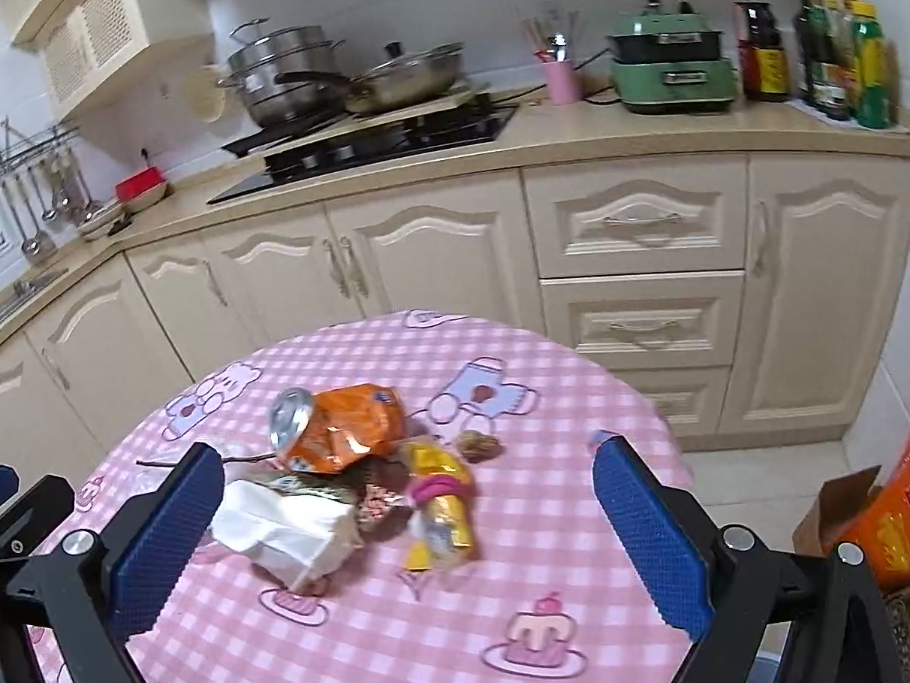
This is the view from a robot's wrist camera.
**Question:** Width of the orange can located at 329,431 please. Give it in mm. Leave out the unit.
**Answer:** 94

